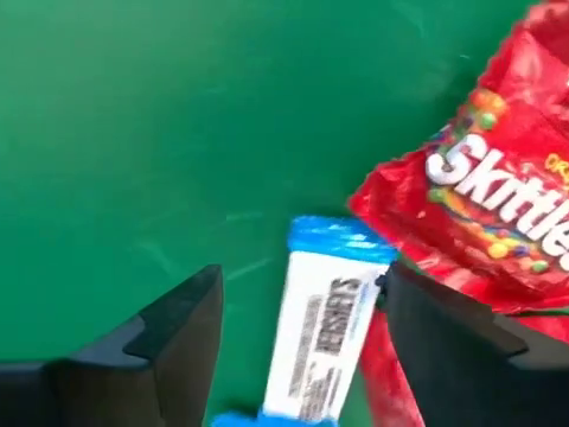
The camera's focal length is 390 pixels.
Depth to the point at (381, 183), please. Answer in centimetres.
about 10.1 centimetres
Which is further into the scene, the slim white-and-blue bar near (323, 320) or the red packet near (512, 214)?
the slim white-and-blue bar
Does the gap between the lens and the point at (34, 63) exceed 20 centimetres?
no
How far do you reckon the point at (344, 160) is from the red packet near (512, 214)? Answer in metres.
about 0.045 metres
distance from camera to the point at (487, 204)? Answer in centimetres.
about 9.8 centimetres
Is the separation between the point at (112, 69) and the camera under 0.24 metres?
yes
